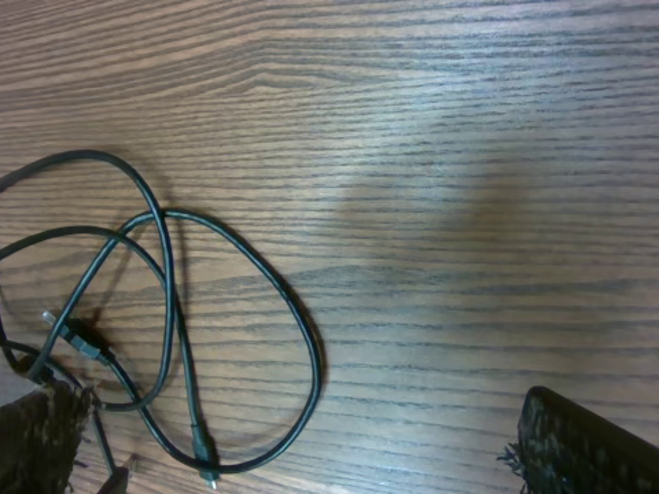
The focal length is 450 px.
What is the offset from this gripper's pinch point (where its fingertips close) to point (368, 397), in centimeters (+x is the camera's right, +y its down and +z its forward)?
(2.4, 3.8, 12.1)

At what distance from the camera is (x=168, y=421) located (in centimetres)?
25.8

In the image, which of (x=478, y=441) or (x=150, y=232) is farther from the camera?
(x=150, y=232)

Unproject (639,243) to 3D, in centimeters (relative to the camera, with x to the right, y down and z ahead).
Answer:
(11.4, -0.1, 16.9)

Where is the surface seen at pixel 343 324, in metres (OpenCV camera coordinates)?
(0.006, 0.037, 0.211)

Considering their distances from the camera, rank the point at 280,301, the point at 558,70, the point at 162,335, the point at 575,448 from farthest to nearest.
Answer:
the point at 162,335 > the point at 280,301 > the point at 558,70 > the point at 575,448

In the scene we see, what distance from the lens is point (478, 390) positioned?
0.652 ft

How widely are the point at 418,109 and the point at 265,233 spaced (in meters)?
0.089

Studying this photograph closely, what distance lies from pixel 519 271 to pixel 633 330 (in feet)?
0.152

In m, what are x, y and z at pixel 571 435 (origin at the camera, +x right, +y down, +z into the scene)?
(0.043, 0.033, 0.081)

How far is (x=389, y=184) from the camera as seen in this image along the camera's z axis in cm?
19.2

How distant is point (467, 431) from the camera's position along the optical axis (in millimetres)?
204

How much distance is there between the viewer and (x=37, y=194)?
25.3cm

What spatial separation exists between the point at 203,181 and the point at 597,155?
0.169 m

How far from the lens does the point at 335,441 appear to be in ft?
0.741

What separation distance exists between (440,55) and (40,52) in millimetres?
211

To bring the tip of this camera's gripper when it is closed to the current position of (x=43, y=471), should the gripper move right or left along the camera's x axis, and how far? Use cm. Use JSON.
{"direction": "left", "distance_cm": 4.7}

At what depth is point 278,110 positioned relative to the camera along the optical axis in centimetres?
20.0

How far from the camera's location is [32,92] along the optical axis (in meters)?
0.240

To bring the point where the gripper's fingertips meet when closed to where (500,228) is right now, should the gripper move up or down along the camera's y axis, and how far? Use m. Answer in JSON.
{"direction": "up", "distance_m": 0.042}

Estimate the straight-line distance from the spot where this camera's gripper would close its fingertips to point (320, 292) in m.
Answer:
0.118

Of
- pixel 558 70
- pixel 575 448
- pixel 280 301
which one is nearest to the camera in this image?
pixel 575 448

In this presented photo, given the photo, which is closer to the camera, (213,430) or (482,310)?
(482,310)

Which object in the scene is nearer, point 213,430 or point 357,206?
point 357,206

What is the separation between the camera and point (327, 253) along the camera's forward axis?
20.7cm

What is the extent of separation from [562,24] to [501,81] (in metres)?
0.027

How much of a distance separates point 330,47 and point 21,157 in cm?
19.6
